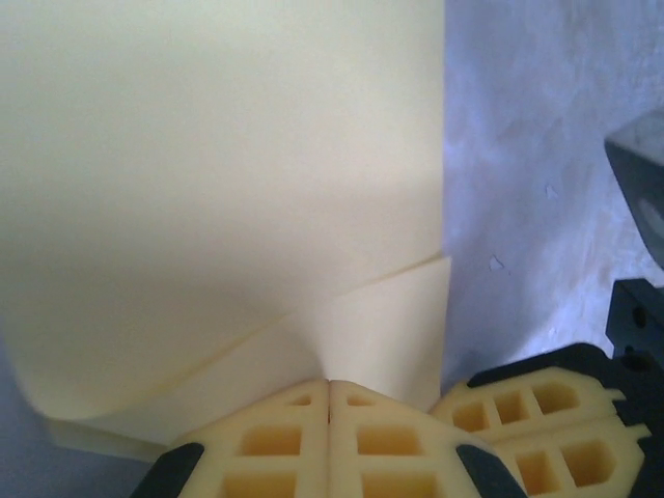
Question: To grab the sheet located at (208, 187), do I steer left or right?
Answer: Left.

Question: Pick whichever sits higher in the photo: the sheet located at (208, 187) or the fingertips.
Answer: The sheet located at (208, 187).

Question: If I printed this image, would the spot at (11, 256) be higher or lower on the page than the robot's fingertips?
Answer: Higher.

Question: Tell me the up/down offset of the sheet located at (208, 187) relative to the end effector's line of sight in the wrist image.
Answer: 0.051 meters up.

